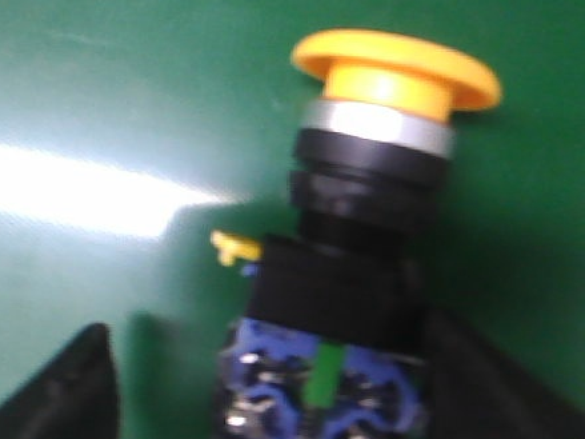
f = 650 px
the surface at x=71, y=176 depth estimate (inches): 5
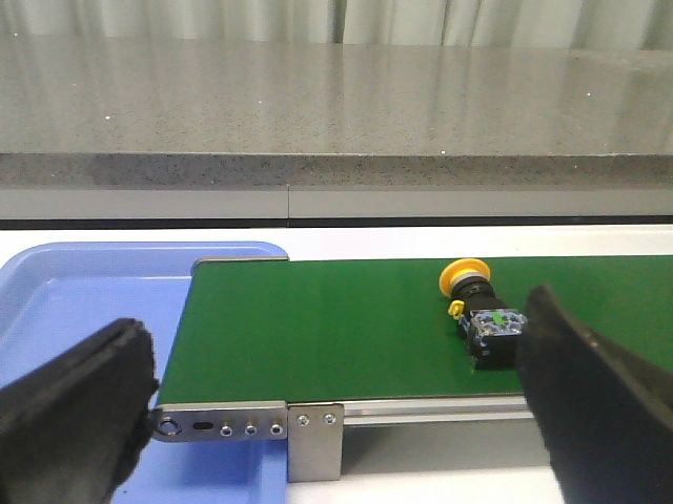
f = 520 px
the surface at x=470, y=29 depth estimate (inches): 45
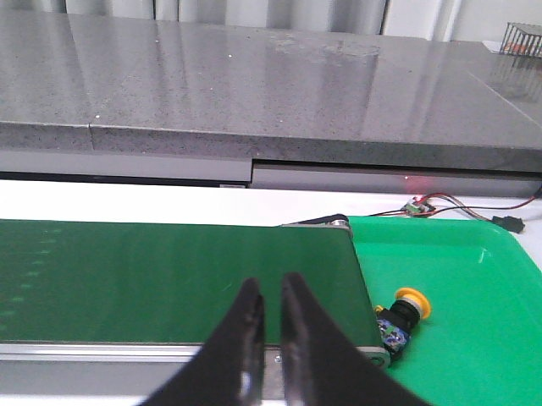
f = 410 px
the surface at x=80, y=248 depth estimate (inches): 16
